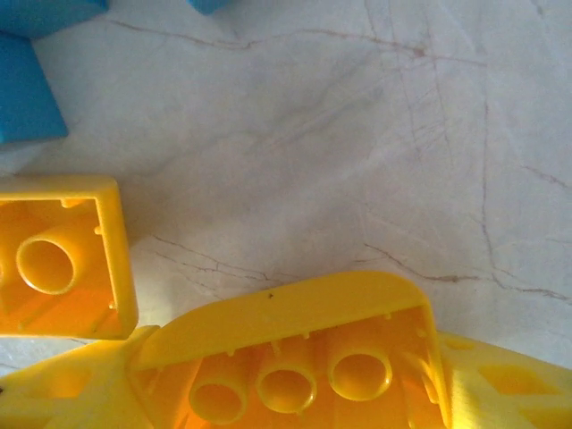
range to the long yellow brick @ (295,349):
76 millimetres
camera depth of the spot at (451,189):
81 millimetres
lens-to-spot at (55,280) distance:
73 millimetres
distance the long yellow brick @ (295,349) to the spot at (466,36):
75 millimetres
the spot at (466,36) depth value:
72 millimetres
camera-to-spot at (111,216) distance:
66 millimetres
